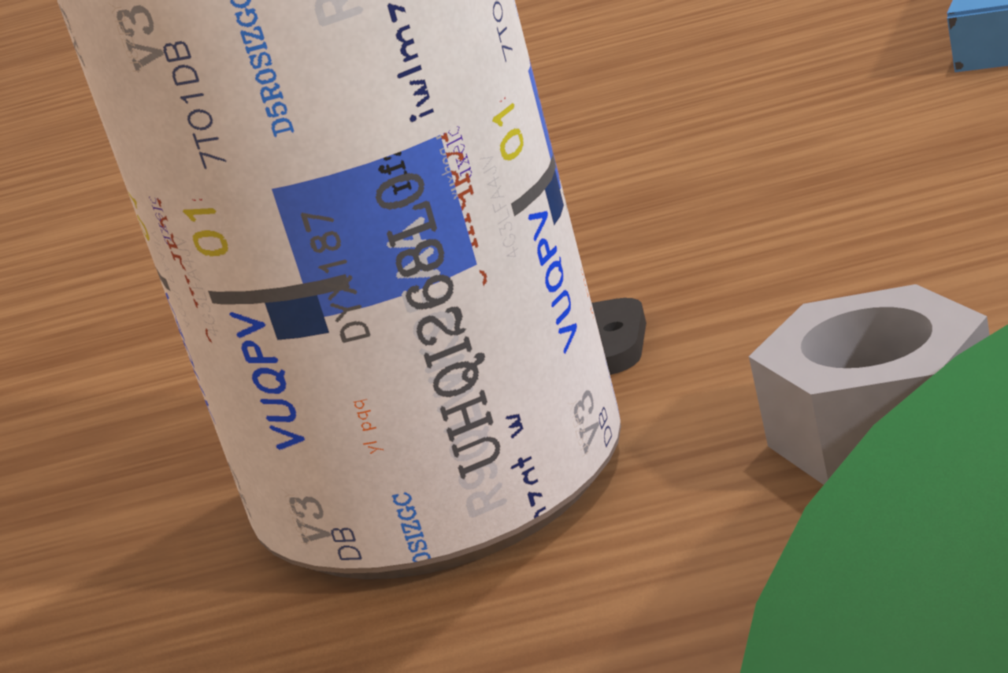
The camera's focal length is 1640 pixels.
Prompt: From the camera, how far is the nut at pixel (x=853, y=399)? Use centimeters. Reply in plain English.
Response: Looking through the camera, the nut at pixel (x=853, y=399) is about 24.4 cm away.

Prompt: From the camera, how far is the spot at (x=53, y=82)? Use centimeters. Reply in plain English.
Response: Looking through the camera, the spot at (x=53, y=82) is about 68.7 cm away.

Prompt: From the camera, how far is the spot at (x=860, y=75)? Use centimeters. Reply in plain English.
Response: Looking through the camera, the spot at (x=860, y=75) is about 42.8 cm away.

Prompt: From the camera, how far is the spot at (x=190, y=379)? Use centimeters. Reply in plain English.
Response: Looking through the camera, the spot at (x=190, y=379) is about 35.6 cm away.

Prompt: From the camera, how far is the spot at (x=208, y=240)? Use centimeters. Reply in plain English.
Response: Looking through the camera, the spot at (x=208, y=240) is about 23.7 cm away.

